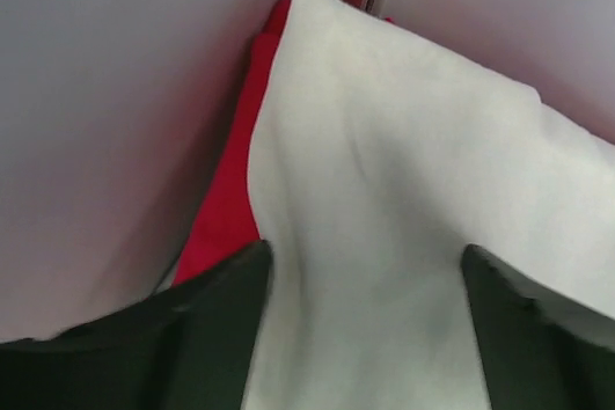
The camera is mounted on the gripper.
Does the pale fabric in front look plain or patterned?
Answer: Plain, with soft folds
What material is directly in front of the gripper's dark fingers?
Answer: White cloth
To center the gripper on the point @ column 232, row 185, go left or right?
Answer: Going by the photo, left.
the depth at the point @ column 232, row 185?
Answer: 19.2 centimeters or so.
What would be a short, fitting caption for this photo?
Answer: Gripper reaching toward hanging fabric
